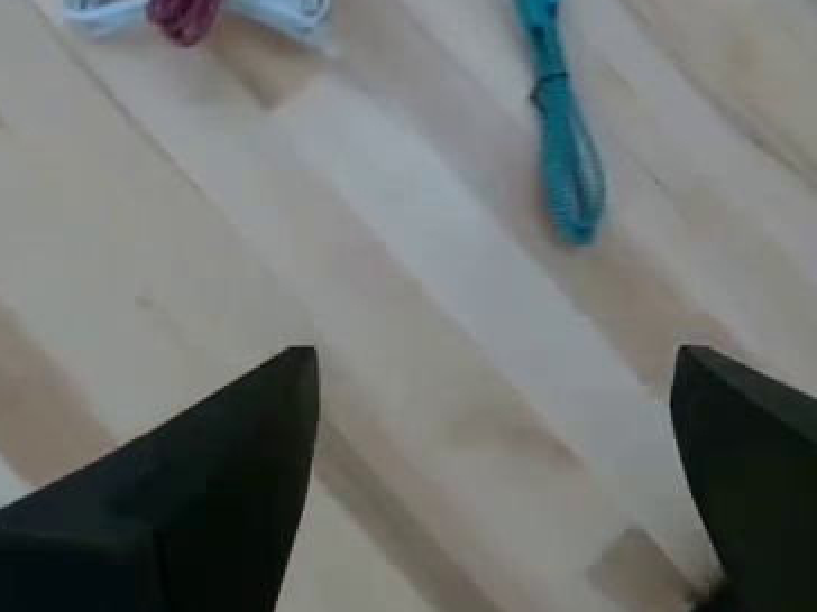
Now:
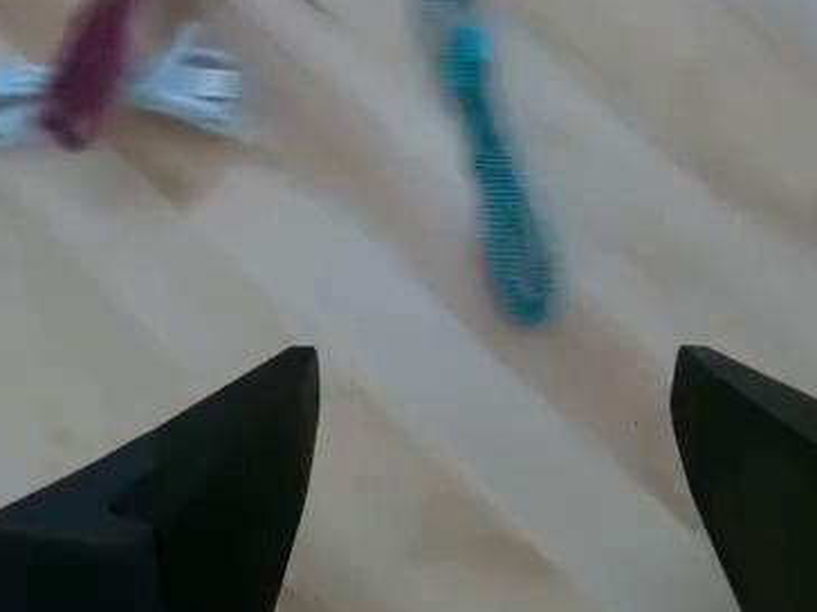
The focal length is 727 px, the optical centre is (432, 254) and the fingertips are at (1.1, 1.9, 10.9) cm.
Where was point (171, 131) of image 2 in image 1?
[263, 37]
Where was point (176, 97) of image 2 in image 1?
[273, 7]
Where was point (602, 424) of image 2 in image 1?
[630, 339]
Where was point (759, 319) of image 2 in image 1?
[774, 263]
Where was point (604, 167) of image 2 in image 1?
[653, 113]
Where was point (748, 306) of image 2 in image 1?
[766, 251]
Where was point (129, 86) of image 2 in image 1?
out of view
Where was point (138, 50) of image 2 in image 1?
out of view
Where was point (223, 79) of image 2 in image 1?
out of view
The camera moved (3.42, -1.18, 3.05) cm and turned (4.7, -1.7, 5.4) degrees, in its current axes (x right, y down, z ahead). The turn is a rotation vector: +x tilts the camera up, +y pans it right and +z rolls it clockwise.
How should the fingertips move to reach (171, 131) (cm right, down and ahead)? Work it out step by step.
Same point in image 1: (263, 37)
Lens distortion: small
Corrected for the turn = (263, 37) rotated by (-4.7, 1.7, -5.4) degrees = (272, 117)
Parallax in x = 272 - 171 = 101 px
Pixels from centre = 272 - 432 = -160 px
Depth = (focal length · move right - pixels from centre · move ahead) / parallax = (727 · 3.42 - (-160) · 3.05) / 101 = (2486.34 - (-488)) / 101 = 2974.34 / 101 = 29.4 cm
Right of the camera = (x - centre x) · depth / focal length = (171 - 432) · 29.4 / 727 = -10.6 cm
Down from the camera = (y - centre y) · depth / focal length = (131 - 254) · 29.4 / 727 = -5.0 cm
From the fingertips = (right, down, depth) - fingertips = (-10.6, -5.0, 29.4) - (1.1, 1.9, 10.9) = (-11.7, -6.9, 18.5) cm
Would the fingertips close on that exact spot? no
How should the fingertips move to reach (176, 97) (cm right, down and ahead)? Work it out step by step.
Same point in image 1: (273, 7)
Lens distortion: small
Corrected for the turn = (273, 7) rotated by (-4.7, 1.7, -5.4) degrees = (280, 88)
Parallax in x = 280 - 176 = 104 px
Pixels from centre = 280 - 432 = -152 px
Depth = (focal length · move right - pixels from centre · move ahead) / parallax = (727 · 3.42 - (-152) · 3.05) / 104 = (2486.34 - (-463.6)) / 104 = 2949.94 / 104 = 28.4 cm
Right of the camera = (x - centre x) · depth / focal length = (176 - 432) · 28.4 / 727 = -10.0 cm
Down from the camera = (y - centre y) · depth / focal length = (97 - 254) · 28.4 / 727 = -6.1 cm
From the fingertips = (right, down, depth) - fingertips = (-10.0, -6.1, 28.4) - (1.1, 1.9, 10.9) = (-11.1, -8.0, 17.5) cm
Would the fingertips close on that exact spot? no
